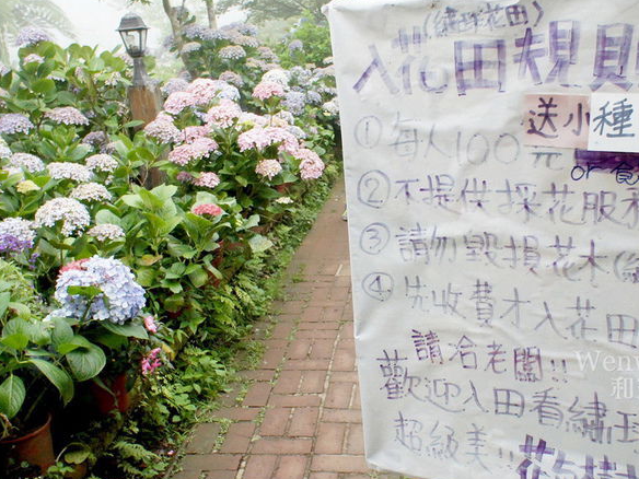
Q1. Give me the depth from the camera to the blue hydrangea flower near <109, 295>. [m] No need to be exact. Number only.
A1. 2.0

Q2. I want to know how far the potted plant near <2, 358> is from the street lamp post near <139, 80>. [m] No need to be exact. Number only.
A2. 2.6

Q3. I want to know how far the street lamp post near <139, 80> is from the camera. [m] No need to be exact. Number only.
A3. 4.2

